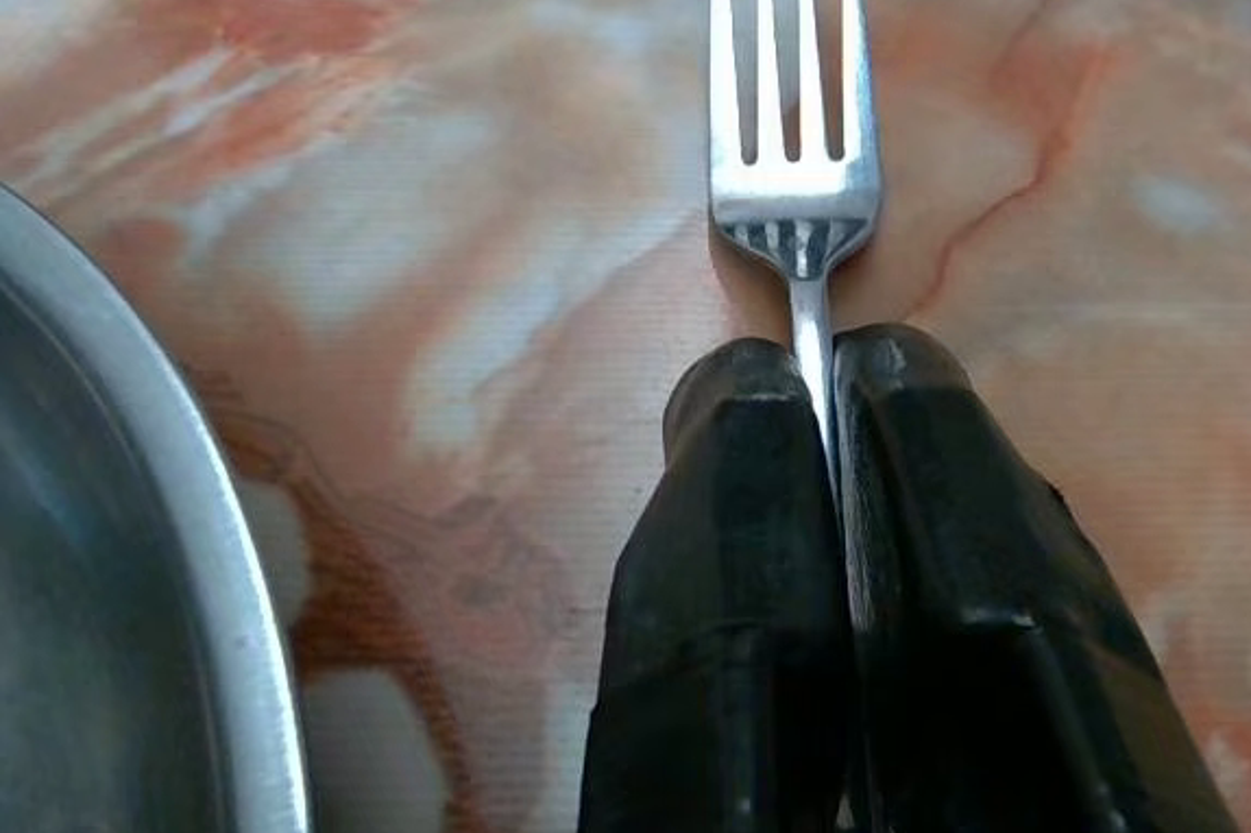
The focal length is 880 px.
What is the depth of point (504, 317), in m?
0.115
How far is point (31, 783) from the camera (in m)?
0.084
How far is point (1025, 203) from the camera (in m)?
0.126
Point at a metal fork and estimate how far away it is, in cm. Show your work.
Location: (800, 214)
Edges: (711, 209), (879, 205)
Apparent size = √((879 − 711)² + (209 − 205)²) = 168 px
Real size ≈ 2.3 cm
Depth = focal length × real size / apparent size = 880 × 2.3 / 168 = 12.0 cm
